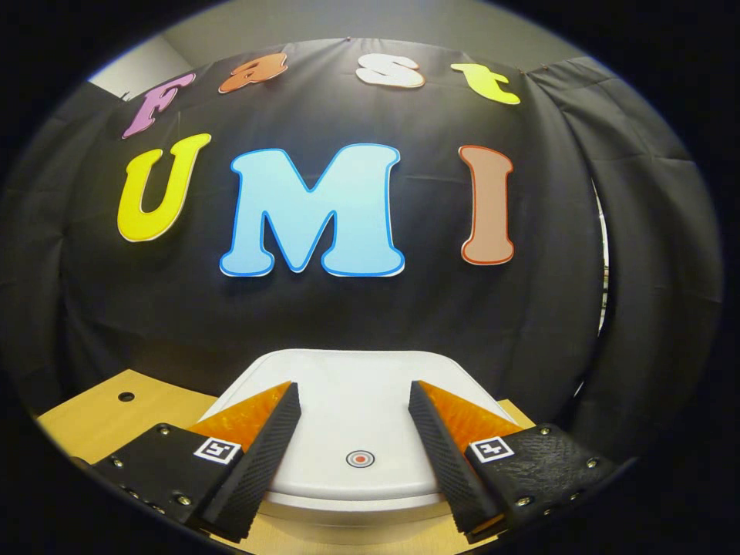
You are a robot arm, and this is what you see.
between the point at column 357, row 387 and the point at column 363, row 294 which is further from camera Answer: The point at column 363, row 294
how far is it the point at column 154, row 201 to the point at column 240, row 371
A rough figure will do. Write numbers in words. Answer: Forty-nine centimetres
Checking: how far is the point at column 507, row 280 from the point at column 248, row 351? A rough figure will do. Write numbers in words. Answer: Sixty centimetres
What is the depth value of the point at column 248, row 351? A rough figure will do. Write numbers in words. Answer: Forty-four centimetres
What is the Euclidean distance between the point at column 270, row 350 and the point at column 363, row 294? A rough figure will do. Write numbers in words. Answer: Twenty-three centimetres
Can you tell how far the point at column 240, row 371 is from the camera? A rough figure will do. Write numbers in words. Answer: Forty-five centimetres
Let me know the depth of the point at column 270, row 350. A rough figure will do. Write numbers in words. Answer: Forty-five centimetres
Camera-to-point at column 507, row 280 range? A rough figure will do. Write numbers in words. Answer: Fifty centimetres
